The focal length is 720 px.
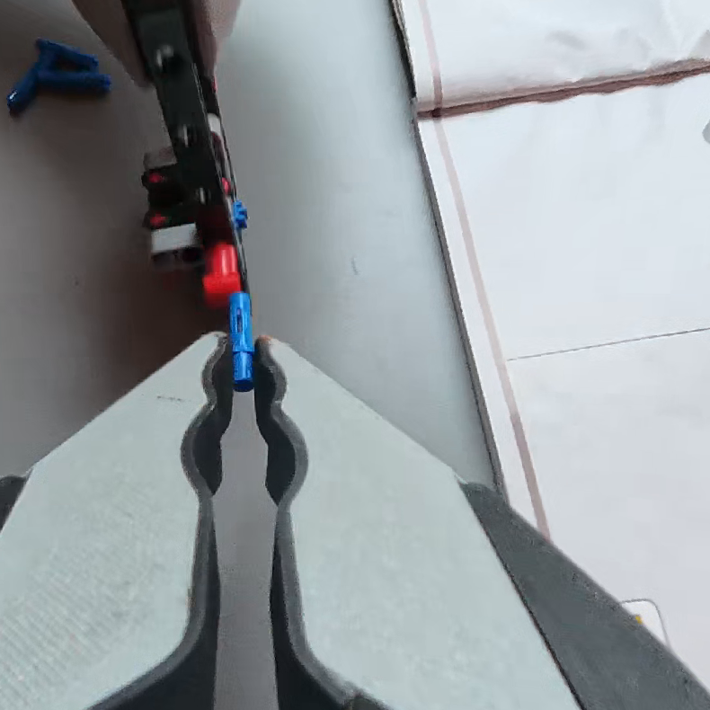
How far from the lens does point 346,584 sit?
80 mm

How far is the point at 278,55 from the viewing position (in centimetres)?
24.9

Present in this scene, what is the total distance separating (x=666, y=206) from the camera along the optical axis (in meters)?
0.22

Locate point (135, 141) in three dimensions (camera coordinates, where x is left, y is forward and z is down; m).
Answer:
(0.074, 0.233, -0.069)

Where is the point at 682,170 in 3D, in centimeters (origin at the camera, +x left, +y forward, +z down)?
(-8.6, 22.2, -5.0)

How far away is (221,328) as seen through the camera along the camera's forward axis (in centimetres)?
20.3

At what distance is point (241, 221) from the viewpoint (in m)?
0.19

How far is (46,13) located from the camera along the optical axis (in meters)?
0.26

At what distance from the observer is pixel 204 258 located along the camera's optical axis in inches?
6.63

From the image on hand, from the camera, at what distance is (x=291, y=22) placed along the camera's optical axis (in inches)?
10.08

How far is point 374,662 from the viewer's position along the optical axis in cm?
7.1
